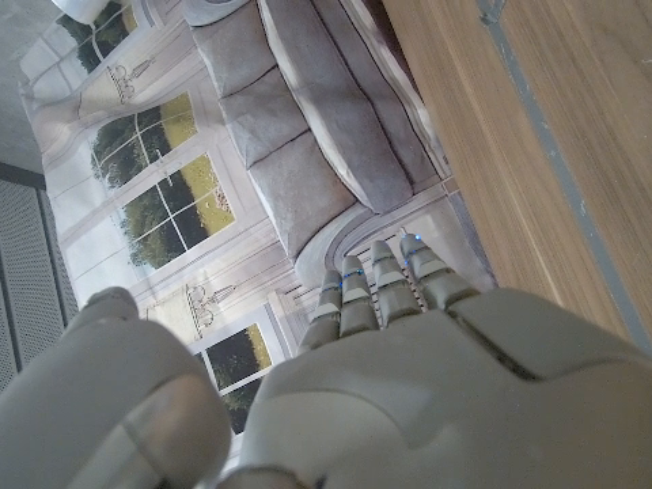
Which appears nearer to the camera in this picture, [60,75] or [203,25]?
[203,25]

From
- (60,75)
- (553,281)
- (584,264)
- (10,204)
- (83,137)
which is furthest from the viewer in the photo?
(10,204)

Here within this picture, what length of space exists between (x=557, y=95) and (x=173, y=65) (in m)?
0.764

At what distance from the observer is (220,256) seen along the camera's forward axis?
60.3cm

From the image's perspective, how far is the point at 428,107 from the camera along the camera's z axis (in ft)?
1.790

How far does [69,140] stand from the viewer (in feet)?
2.316

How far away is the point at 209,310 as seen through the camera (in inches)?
23.47

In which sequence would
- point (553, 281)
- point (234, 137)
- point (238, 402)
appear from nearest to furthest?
point (553, 281)
point (238, 402)
point (234, 137)

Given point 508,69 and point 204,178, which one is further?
point 204,178

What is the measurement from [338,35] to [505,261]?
1.677 ft

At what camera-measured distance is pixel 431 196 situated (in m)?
0.545

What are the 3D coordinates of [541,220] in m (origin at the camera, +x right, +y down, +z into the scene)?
(0.224, -0.022, 0.326)

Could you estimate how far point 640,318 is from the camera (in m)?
0.239

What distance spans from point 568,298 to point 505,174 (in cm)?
14.0

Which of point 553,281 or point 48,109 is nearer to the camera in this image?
point 553,281

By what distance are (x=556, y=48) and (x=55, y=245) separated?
1739 mm

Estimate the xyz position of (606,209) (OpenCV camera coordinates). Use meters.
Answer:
(0.212, -0.023, 0.239)

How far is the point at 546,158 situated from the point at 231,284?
0.518 meters

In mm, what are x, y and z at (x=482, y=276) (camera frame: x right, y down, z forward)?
(264, 51, 520)

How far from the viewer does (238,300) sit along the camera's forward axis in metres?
0.586

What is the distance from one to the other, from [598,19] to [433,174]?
0.356 meters

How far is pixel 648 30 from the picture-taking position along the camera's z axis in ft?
0.565

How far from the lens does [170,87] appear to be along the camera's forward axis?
2.315 ft
